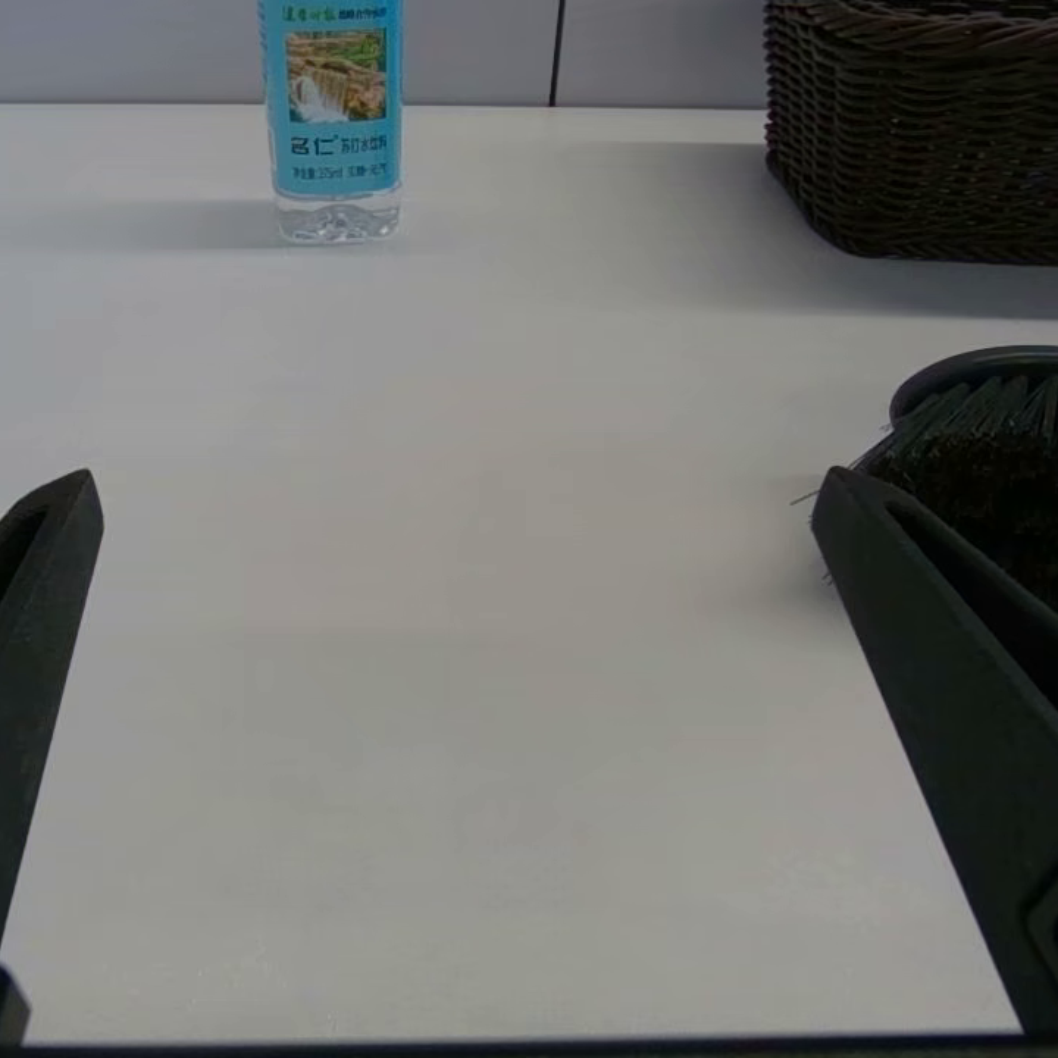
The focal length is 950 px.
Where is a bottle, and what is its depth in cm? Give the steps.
Location: (322, 185)
Opposite edges: (269, 121), (400, 121)
Size in the image = 400 - 269 = 131 px
True size: about 5.5 cm
Depth = focal length * true size / size in the image = 950 * 5.5 / 131 = 39.9 cm
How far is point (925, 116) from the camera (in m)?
0.367
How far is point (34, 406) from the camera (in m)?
0.329
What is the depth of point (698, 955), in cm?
18.2
